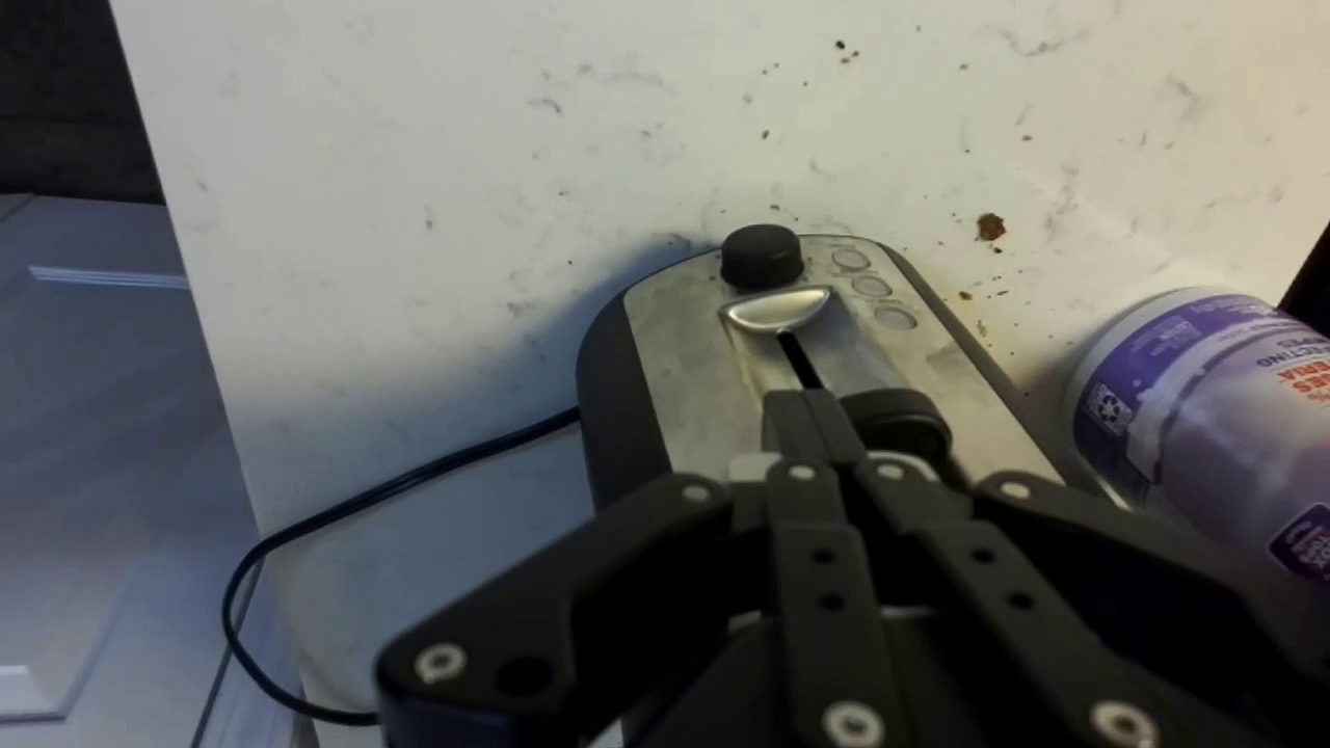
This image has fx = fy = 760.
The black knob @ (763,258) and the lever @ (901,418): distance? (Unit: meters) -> 0.079 meters.
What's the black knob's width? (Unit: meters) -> 0.028 meters.
